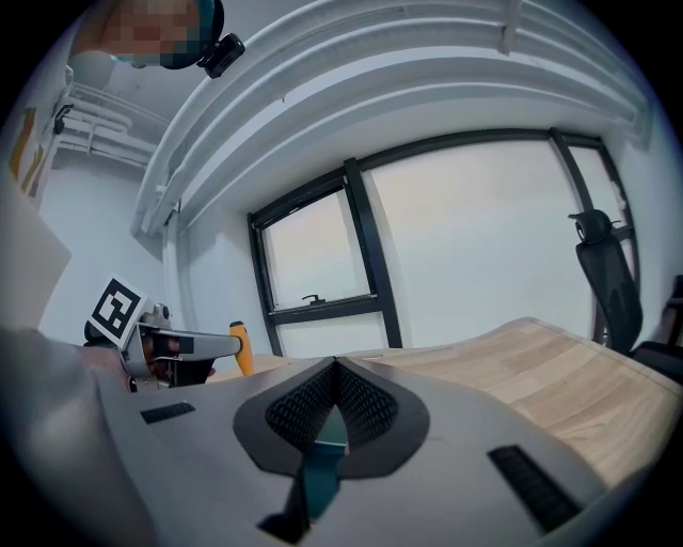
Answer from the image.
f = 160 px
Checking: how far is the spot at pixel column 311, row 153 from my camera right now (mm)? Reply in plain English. Somewhere near 737 mm.
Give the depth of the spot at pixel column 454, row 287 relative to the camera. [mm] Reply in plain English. I'd estimate 756 mm.
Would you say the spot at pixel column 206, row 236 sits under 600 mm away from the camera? No
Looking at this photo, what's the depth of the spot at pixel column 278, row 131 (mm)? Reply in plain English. It's roughly 702 mm from the lens.
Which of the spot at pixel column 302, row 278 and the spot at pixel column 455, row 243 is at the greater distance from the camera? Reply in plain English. The spot at pixel column 302, row 278 sits farther back.
